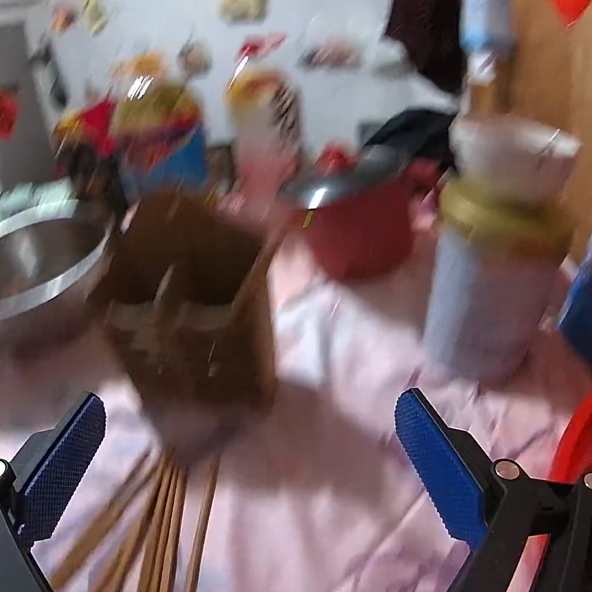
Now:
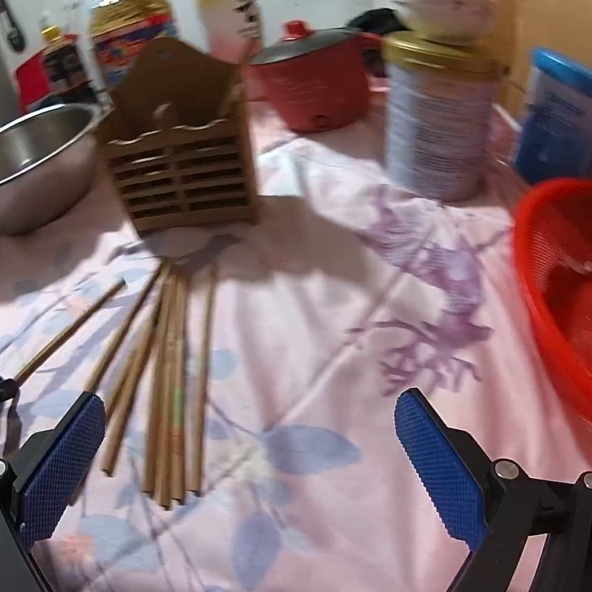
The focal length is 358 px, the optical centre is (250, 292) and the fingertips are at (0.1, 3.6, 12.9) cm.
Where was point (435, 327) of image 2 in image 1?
[443, 560]
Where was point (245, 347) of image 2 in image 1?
[236, 566]
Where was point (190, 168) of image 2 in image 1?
[195, 361]
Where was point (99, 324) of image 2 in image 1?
[89, 501]
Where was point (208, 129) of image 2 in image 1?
[216, 329]
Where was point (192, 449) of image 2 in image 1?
out of view
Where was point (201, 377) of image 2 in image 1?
[188, 590]
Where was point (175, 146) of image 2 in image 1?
[179, 340]
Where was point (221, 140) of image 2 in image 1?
[230, 339]
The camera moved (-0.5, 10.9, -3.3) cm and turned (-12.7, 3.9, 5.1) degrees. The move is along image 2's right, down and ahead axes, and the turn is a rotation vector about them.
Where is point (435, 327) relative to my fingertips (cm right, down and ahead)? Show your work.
Match in image 1: (443, 560)
Lens distortion: too large to triangulate
Depth by eye ≈ 25.5 cm
Right of the camera ≈ 14.6 cm
Down from the camera ≈ 2.7 cm
Offset = (right, down, depth) - fingertips = (14.6, 2.7, 25.5) - (0.1, 3.6, 12.9) = (14.5, -0.9, 12.6) cm
Is that point where the fingertips would close? no
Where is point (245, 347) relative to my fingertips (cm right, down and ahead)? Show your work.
Match in image 1: (236, 566)
Lens distortion: too large to triangulate
Depth by eye ≈ 27.5 cm
Right of the camera = (x - centre x) · depth / focal length = (245 - 250) · 27.5 / 358 = -0.4 cm
Down from the camera = (y - centre y) · depth / focal length = (347 - 292) · 27.5 / 358 = 4.2 cm
Offset = (right, down, depth) - fingertips = (-0.4, 4.2, 27.5) - (0.1, 3.6, 12.9) = (-0.5, 0.6, 14.6) cm
Is that point where the fingertips would close? no
